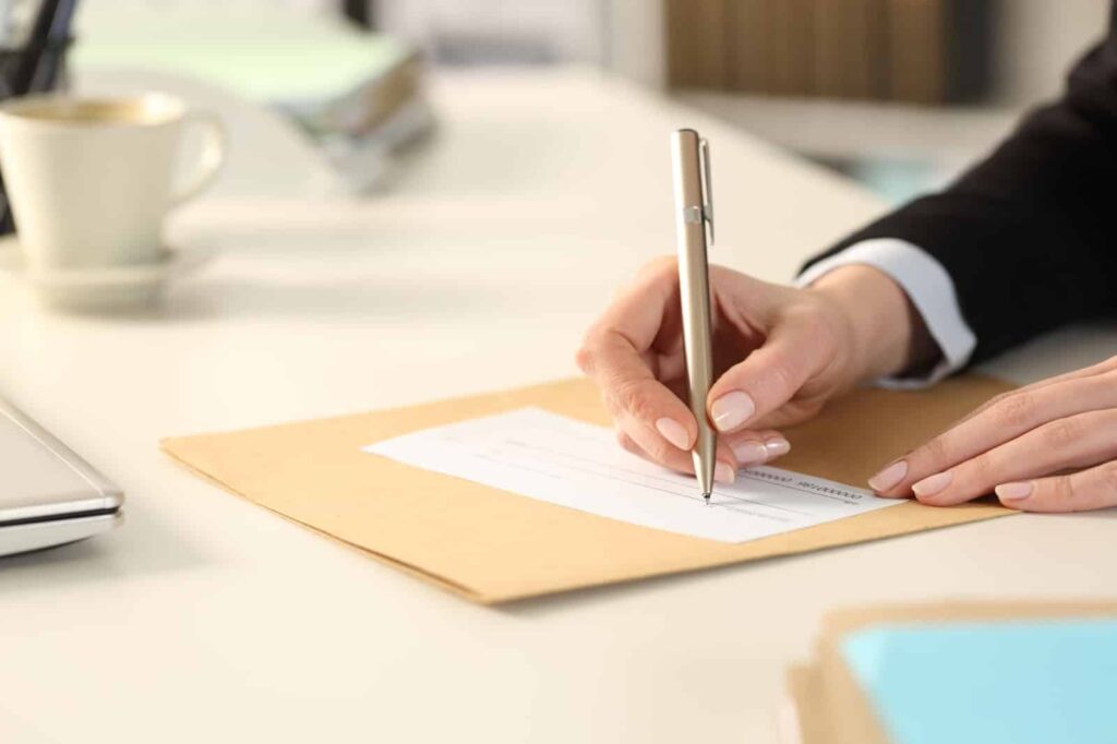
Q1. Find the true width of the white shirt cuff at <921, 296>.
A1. I'd say 66 mm.

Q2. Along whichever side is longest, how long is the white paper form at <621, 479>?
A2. I'd put the white paper form at <621, 479> at 191 mm.

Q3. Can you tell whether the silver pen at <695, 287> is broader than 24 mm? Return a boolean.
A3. False

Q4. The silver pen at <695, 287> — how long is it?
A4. 132 mm end to end.

